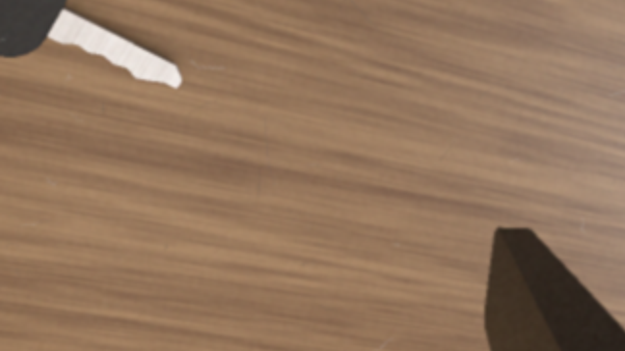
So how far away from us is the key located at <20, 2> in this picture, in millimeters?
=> 165
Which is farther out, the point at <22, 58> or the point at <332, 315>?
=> point at <332, 315>
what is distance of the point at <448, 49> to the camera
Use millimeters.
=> 190
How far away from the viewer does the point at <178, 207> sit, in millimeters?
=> 201
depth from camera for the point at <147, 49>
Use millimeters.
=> 177
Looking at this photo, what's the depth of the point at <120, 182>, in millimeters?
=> 195
